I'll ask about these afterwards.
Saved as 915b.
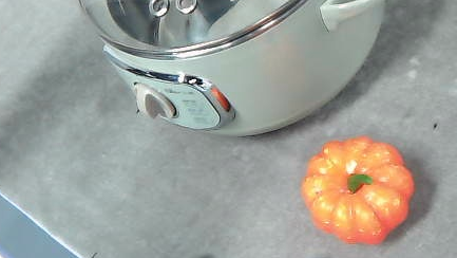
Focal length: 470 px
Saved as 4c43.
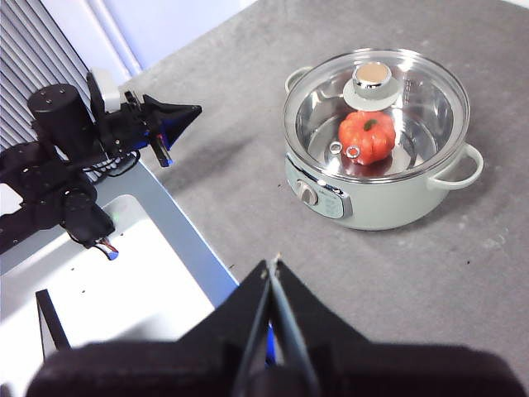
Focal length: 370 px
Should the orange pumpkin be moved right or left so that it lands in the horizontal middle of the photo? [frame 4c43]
Left.
